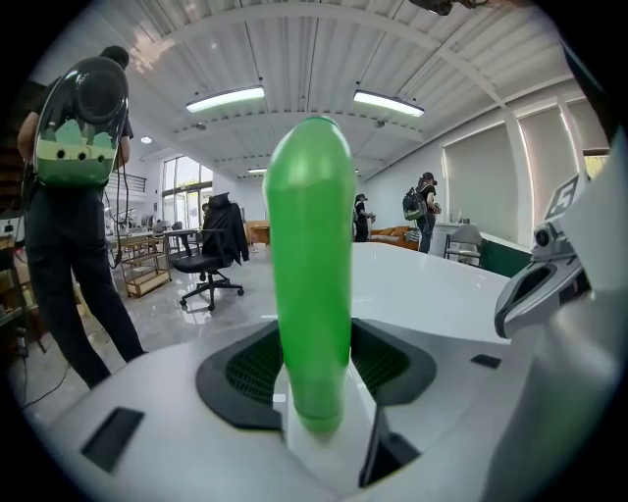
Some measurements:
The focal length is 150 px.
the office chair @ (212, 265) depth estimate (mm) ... 1181
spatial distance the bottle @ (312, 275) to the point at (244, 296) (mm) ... 1641
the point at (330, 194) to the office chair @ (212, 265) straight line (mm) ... 1470
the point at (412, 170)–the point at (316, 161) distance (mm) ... 4750
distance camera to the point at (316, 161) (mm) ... 61
